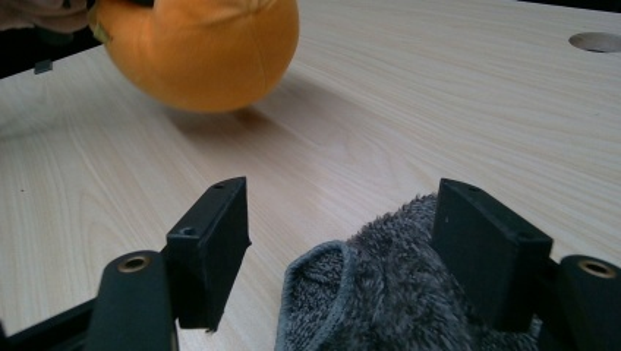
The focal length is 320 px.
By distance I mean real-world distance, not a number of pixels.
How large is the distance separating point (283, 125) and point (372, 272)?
0.17m

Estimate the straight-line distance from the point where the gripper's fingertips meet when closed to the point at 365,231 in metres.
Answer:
0.06

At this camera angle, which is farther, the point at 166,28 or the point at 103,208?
the point at 103,208

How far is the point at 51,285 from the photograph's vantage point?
186 millimetres

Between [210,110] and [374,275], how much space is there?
0.17 m

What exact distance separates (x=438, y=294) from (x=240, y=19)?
0.598 ft

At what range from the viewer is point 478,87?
28.0cm

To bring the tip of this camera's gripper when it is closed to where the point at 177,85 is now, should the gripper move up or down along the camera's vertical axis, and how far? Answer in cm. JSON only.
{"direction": "up", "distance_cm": 6.7}

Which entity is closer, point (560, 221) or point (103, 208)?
point (560, 221)

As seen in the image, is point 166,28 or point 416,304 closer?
point 416,304

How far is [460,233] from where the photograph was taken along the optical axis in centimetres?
8.5

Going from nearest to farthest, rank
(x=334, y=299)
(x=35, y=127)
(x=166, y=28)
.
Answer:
(x=334, y=299), (x=166, y=28), (x=35, y=127)

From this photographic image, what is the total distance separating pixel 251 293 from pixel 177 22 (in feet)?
0.54

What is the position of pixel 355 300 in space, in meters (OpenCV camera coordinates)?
(0.021, 0.057, 0.145)

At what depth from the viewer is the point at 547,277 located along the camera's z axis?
66 millimetres

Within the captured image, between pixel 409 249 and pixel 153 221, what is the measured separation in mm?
168

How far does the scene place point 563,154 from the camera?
210 millimetres

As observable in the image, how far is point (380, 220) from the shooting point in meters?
0.15

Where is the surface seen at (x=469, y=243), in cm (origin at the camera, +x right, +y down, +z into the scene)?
(4.1, 1.8, 8.1)

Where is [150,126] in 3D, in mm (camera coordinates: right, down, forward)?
(-153, -47, 304)

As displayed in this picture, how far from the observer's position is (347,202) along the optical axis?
0.669ft

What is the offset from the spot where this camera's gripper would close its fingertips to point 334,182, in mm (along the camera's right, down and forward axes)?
(8, -2, 106)

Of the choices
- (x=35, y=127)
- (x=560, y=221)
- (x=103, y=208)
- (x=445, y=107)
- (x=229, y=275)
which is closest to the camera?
(x=229, y=275)

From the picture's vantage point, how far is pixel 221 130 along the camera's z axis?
0.923 feet

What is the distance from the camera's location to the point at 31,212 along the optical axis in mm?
236

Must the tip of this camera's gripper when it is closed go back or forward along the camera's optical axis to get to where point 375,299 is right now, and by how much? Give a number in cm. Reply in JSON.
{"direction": "forward", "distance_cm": 2.9}

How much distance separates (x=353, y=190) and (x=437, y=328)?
115 mm
